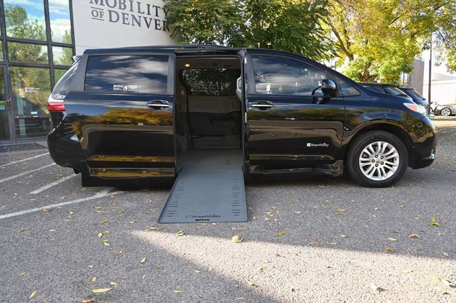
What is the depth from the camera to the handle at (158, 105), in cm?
397.1
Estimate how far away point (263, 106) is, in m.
4.030
